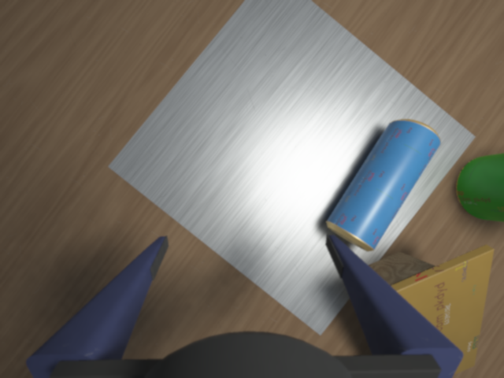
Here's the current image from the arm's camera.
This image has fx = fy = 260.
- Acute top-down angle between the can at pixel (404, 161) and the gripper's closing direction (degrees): 57
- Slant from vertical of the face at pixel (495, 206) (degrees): 0
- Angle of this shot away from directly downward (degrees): 2
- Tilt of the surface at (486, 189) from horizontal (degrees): 90
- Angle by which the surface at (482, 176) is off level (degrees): 90
